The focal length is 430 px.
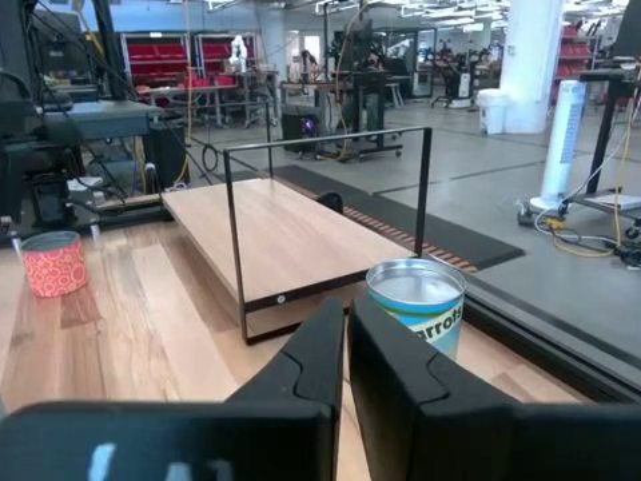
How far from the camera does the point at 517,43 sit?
4.504m

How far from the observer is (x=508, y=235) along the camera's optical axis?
289.6 cm

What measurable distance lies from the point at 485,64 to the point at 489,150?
3.720ft

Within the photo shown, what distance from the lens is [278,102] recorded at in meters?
4.677

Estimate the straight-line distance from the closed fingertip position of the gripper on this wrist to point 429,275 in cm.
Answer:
20.9

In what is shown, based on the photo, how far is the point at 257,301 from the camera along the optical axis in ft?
1.284

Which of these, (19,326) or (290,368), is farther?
(19,326)

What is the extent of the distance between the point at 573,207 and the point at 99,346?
372.5 centimetres

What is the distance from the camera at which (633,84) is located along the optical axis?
2.785m

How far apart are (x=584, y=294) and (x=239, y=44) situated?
150.26 inches

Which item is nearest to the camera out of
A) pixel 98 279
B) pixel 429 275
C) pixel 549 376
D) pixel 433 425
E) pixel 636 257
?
pixel 433 425

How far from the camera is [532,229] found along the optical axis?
302.5 cm

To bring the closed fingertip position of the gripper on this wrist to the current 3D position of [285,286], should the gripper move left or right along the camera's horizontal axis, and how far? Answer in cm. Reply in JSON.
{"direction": "left", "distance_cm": 4.0}

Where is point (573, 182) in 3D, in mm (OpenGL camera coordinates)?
(2075, 477, -3613)

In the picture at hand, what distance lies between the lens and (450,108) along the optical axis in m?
5.363

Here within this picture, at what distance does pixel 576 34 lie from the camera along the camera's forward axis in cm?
456.2

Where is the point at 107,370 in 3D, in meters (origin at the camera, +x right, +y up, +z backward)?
(-0.187, -0.114, -0.368)

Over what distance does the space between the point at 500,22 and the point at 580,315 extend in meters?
4.168

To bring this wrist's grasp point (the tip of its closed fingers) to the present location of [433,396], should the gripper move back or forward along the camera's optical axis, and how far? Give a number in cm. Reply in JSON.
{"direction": "back", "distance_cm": 5.0}

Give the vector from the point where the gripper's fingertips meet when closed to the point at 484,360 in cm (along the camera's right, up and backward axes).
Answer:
(13.4, -8.3, -26.4)

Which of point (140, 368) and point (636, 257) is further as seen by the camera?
point (636, 257)

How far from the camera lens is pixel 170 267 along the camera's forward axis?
0.556m

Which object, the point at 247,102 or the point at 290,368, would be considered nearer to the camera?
the point at 290,368

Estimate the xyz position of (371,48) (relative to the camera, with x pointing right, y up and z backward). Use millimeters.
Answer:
(538, 2029, -4593)

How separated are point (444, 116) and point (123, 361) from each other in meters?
5.378

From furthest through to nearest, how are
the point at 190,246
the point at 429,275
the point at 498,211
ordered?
the point at 498,211, the point at 190,246, the point at 429,275

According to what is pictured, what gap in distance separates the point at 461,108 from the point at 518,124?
0.815m
